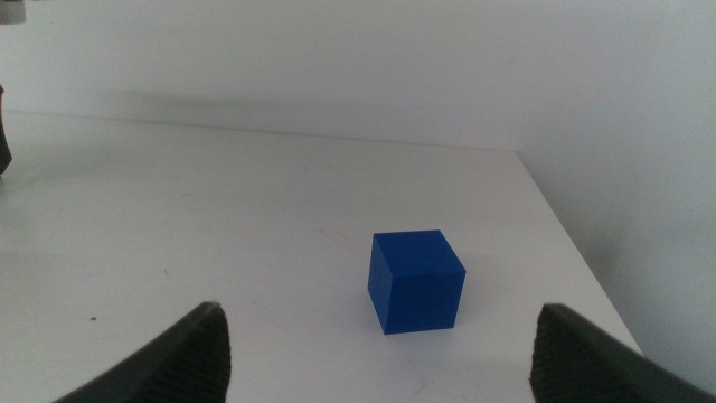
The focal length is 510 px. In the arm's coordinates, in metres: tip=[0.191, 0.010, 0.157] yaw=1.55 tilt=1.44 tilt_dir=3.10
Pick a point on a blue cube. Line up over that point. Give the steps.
Blue cube: at (416, 281)
Going straight down, the gripper lands: below the image
Offset right in the image ≈ 0.042 m
Offset up in the image ≈ 0.173 m
Image right, in the arm's axes = (cos(yaw), sin(yaw)) = (cos(1.55), sin(1.55)) = (0.021, 1.000)
Image up, in the arm's axes = (-sin(yaw), cos(yaw)) = (-1.000, 0.021)
Move = offset right * image right + offset up * image up = 0.042 * (0.021, 1.000) + 0.173 * (-1.000, 0.021) = (-0.172, 0.046) m
Goal = tip + move = (0.191, 0.010) + (-0.172, 0.046) = (0.019, 0.056) m
Length of the move = sqrt((-0.172)^2 + 0.046^2) = 0.178 m
Lined up before moving (within 0.02 m)? 0.178 >= 0.02, so no
